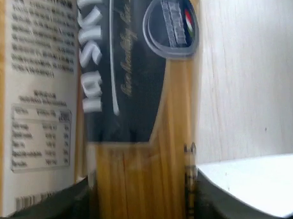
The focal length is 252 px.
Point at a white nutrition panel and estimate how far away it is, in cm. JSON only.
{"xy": [24, 95], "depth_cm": 11.6}
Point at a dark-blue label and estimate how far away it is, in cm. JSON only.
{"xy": [141, 140], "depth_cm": 9.4}
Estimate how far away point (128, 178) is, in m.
0.09
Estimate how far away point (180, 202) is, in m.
0.10
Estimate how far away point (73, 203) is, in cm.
8.5
